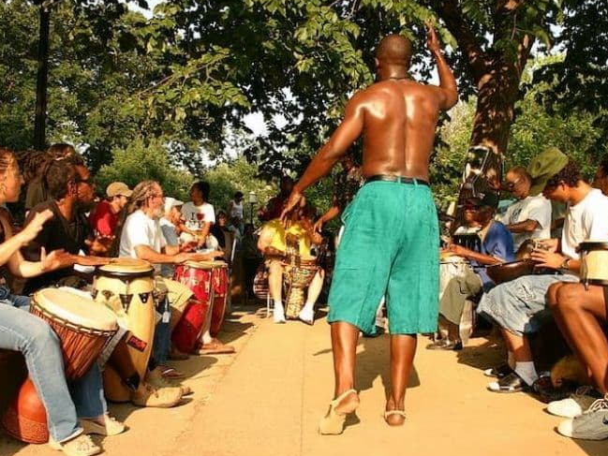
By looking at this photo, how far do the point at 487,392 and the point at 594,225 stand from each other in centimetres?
145

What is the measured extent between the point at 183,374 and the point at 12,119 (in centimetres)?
2674

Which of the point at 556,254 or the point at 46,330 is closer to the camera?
the point at 46,330

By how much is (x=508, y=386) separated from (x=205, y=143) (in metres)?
29.9

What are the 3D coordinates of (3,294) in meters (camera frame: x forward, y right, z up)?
(4.21, -1.62, -0.36)

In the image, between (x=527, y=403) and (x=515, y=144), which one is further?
(x=515, y=144)

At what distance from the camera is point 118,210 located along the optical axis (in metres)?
7.66

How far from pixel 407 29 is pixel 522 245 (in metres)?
3.06

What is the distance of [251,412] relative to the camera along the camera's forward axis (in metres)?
4.87

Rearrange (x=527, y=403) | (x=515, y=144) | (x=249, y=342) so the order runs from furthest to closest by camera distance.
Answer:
(x=515, y=144) → (x=249, y=342) → (x=527, y=403)

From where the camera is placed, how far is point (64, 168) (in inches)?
218

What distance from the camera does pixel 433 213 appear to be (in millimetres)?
4667

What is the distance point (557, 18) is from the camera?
8.02 m

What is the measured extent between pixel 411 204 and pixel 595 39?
9115mm

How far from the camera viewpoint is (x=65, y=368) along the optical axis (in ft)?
13.5

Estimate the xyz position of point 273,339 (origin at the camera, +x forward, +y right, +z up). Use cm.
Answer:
(812, -32, -117)

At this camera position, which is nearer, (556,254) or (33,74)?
(556,254)

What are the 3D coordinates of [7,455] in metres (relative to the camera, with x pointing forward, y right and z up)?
(3.95, -1.50, -1.15)

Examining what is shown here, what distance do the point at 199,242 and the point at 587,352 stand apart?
5645 mm

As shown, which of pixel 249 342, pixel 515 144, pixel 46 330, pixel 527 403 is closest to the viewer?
pixel 46 330

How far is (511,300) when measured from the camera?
548 centimetres

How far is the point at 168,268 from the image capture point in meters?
7.70

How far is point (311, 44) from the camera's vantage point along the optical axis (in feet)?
27.0
